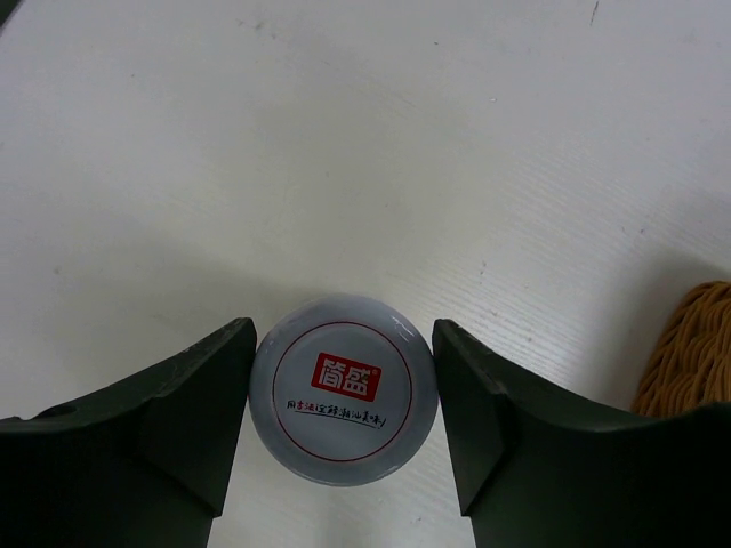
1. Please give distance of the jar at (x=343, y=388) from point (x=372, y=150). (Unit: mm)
156
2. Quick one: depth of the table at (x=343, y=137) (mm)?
252
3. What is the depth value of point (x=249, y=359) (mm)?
142
